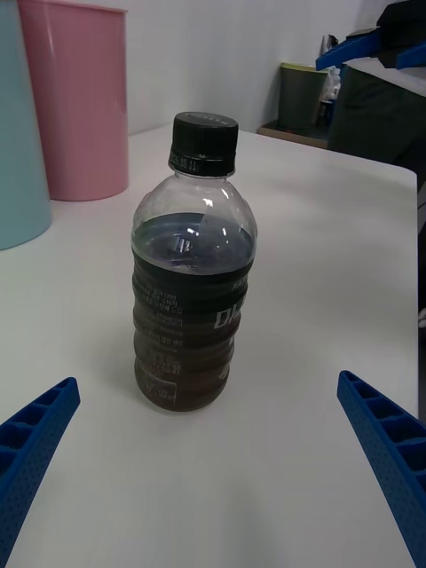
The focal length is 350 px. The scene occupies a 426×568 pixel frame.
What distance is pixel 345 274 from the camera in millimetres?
402

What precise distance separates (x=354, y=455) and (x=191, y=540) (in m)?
0.115

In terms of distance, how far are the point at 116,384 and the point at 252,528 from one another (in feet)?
0.421

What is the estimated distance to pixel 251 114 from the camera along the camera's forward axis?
1.356 metres

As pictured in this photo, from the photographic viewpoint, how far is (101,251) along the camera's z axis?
0.395 m

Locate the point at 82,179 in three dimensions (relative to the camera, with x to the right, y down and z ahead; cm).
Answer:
(-17.5, -14.4, 47.2)

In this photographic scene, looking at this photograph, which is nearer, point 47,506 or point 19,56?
point 47,506

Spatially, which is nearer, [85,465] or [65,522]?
[65,522]

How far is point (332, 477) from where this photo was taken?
212 millimetres

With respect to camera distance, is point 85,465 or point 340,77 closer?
point 85,465

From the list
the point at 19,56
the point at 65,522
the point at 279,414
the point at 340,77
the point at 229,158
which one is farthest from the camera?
the point at 340,77

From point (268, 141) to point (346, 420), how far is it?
2.478 ft

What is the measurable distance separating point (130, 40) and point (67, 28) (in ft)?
1.236

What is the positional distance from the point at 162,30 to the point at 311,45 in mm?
1347

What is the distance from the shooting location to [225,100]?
1.126 meters

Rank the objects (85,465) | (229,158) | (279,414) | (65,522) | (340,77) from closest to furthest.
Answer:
(229,158), (65,522), (85,465), (279,414), (340,77)

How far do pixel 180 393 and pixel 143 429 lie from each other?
3.7cm

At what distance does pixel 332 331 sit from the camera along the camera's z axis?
320mm

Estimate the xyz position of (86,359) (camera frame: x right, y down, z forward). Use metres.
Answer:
(-0.098, 0.058, 0.272)

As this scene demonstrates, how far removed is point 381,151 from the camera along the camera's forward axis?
1.072 meters

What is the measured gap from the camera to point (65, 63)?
38.7cm

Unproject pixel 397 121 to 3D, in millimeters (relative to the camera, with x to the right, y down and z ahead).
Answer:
(545, -485, 1017)

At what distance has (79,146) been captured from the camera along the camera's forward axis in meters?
0.445
